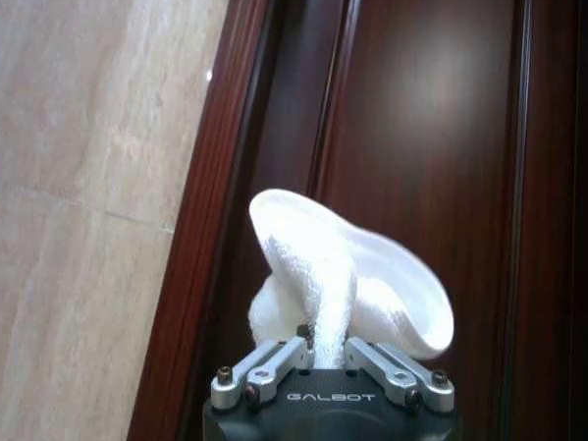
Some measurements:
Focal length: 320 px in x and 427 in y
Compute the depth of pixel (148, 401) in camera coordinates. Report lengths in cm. 42.3 cm
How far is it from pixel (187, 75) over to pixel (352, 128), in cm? 31.5 cm
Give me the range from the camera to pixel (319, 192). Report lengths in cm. 60.9 cm
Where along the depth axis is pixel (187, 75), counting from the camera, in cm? 53.6 cm
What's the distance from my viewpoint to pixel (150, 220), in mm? 487 mm
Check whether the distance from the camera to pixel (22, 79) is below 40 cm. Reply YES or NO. NO
